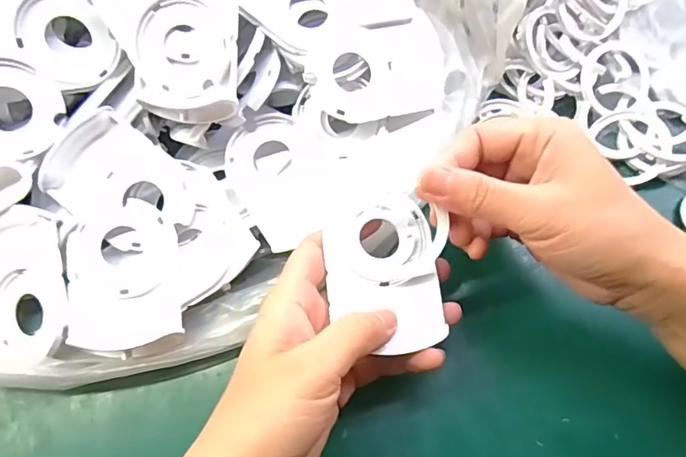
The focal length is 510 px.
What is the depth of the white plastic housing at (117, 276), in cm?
27.8
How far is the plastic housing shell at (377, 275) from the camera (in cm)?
26.0
